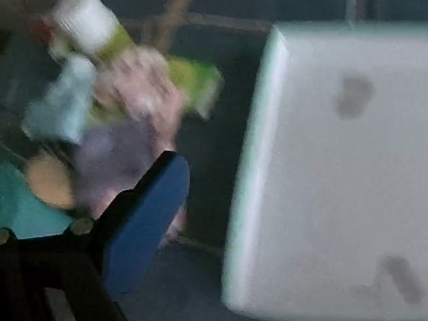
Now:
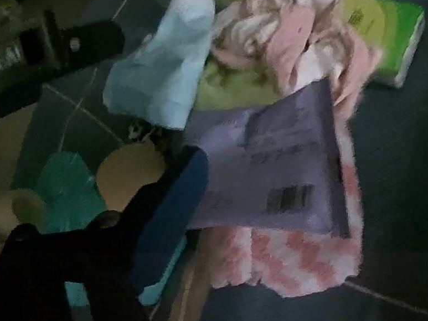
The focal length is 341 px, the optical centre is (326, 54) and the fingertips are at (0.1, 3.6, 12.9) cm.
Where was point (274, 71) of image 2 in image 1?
[126, 107]
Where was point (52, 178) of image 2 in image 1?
out of view
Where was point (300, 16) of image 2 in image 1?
[141, 74]
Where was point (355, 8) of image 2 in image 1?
[174, 68]
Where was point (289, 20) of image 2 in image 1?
[134, 76]
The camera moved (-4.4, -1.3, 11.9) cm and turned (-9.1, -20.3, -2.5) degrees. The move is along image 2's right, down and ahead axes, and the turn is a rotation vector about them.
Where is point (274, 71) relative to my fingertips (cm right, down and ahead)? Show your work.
Same point in image 1: (126, 107)
Lens distortion: too large to triangulate
Estimated depth ≈ 15.2 cm
Right of the camera = (x - centre x) * depth / focal length = (274 - 326) * 15.2 / 341 = -2.3 cm
Down from the camera = (y - centre y) * depth / focal length = (71 - 54) * 15.2 / 341 = 0.8 cm
From the fingertips = (right, down, depth) - fingertips = (-2.3, 0.8, 15.2) - (0.1, 3.6, 12.9) = (-2.4, -2.8, 2.3) cm
Between the fingers? no
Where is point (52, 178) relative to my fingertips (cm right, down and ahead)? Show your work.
Same point in image 1: out of view, so can't triangulate
Estimated depth ≈ 13.7 cm
Right of the camera ≈ -15.6 cm
Down from the camera ≈ 7.1 cm
From the fingertips = (right, down, depth) - fingertips = (-15.6, 7.1, 13.7) - (0.1, 3.6, 12.9) = (-15.7, 3.5, 0.8) cm
Between the fingers? no
